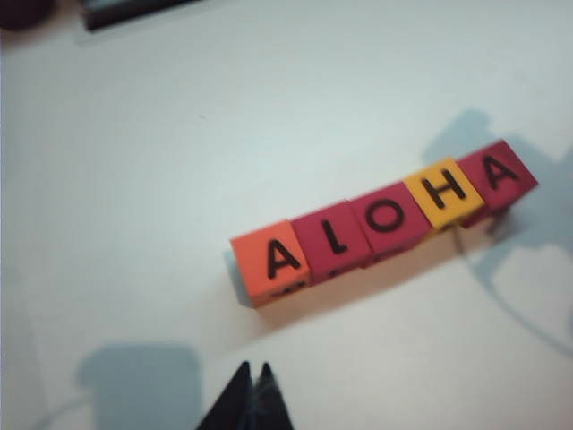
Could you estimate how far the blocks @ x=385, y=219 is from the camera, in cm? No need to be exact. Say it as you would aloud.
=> thirty-two centimetres
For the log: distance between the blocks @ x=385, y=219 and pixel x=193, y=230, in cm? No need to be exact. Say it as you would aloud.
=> seventeen centimetres
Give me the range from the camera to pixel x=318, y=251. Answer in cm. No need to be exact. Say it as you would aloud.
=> thirty-one centimetres
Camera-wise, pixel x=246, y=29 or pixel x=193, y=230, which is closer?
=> pixel x=193, y=230
